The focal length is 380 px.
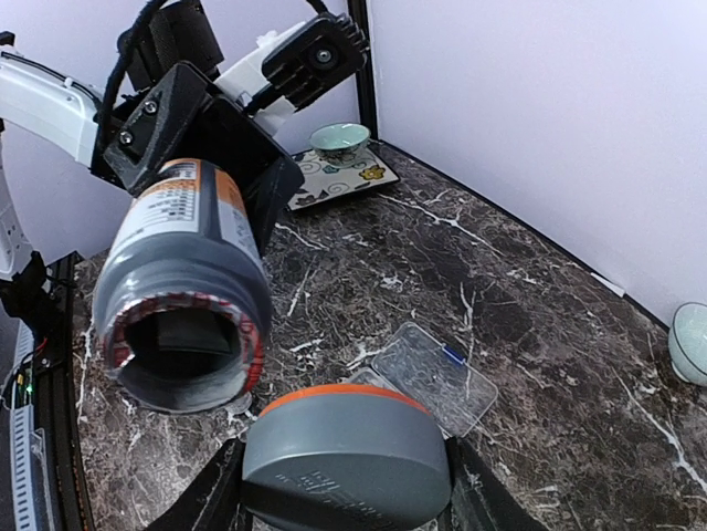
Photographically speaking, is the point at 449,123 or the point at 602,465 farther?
the point at 449,123

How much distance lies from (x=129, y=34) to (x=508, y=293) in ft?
1.617

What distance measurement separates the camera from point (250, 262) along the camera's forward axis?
0.313 feet

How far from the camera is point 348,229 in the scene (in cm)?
59.5

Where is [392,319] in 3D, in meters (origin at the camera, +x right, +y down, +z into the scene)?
(0.061, 0.064, 0.458)

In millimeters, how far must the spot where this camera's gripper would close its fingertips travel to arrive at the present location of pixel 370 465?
26

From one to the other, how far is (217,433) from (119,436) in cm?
12.9

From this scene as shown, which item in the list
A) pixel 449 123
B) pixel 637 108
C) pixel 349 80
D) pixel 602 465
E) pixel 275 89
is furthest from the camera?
pixel 349 80

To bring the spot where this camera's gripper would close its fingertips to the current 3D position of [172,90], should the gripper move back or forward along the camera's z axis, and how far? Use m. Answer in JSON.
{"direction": "forward", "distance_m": 0.055}

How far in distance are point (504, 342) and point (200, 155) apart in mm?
375

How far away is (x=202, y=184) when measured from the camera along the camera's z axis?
12.5 cm

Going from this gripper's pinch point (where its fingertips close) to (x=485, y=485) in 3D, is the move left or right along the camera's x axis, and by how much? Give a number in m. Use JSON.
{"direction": "right", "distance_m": 0.030}

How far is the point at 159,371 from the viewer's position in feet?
0.286

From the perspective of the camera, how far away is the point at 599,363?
365mm

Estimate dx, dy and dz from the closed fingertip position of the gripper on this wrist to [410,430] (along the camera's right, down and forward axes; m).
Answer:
(0.015, -0.016, -0.016)

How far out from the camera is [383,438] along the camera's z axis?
73 millimetres

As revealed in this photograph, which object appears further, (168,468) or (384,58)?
(384,58)

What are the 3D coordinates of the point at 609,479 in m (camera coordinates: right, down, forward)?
(0.262, 0.210, 0.268)

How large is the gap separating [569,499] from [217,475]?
1.162ft

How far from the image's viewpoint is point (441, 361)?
40.4 cm

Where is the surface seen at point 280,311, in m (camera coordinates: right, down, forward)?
(-0.082, 0.058, 0.485)

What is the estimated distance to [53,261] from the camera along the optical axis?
0.641 metres

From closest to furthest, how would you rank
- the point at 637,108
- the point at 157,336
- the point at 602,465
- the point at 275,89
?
the point at 157,336
the point at 275,89
the point at 602,465
the point at 637,108

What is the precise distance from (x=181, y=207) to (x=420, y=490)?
0.098 m

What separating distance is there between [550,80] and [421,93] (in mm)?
296

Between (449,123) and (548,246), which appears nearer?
(548,246)

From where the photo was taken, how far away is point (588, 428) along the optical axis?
1.027 feet
